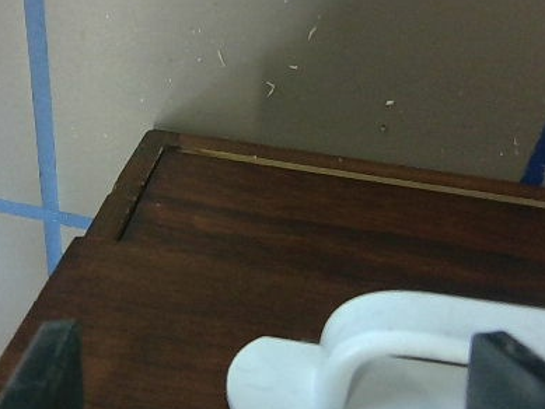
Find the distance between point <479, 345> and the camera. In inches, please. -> around 5.6 inches
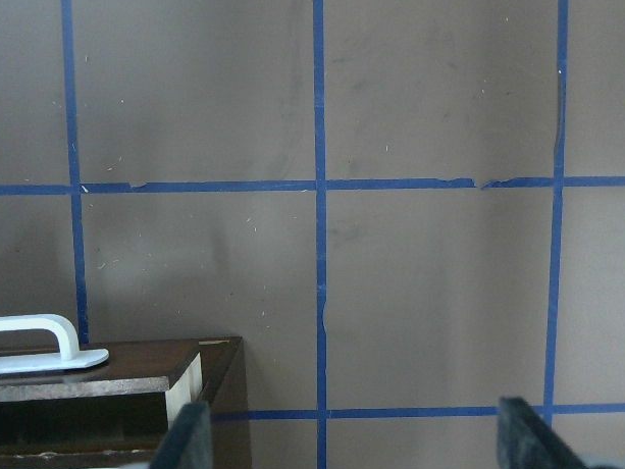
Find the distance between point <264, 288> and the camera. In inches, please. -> around 18.9 inches
